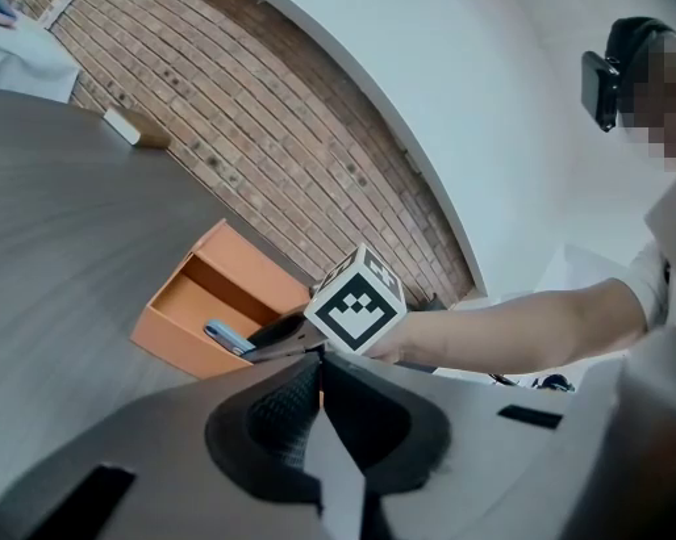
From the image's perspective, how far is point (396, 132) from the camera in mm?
647

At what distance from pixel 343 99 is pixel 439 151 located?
411mm

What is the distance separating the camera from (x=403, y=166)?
768 millimetres

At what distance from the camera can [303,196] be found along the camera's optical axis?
27.68 inches

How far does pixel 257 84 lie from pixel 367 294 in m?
0.791

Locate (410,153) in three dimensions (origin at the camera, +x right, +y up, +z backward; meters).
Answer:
(0.296, 0.456, -0.695)

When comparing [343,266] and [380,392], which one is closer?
[380,392]

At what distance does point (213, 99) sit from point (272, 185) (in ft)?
1.263

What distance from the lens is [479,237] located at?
0.887m

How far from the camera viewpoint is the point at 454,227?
2.918 ft

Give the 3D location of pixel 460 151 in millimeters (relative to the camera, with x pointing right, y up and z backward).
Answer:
(512, 473, -675)

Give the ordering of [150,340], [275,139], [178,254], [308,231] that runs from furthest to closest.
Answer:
[308,231] → [275,139] → [178,254] → [150,340]

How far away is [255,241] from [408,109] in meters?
0.699

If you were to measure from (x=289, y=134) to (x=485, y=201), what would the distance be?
915 mm

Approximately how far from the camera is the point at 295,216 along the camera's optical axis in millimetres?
724

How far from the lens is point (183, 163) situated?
0.518 m

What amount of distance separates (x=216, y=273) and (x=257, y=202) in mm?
516

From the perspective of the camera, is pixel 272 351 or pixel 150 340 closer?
pixel 150 340

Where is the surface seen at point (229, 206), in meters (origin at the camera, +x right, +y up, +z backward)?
(-0.390, 0.228, -0.633)

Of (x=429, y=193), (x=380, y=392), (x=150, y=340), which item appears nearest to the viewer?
(x=380, y=392)

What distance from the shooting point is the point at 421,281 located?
1.066m

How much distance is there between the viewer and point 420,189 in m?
0.838
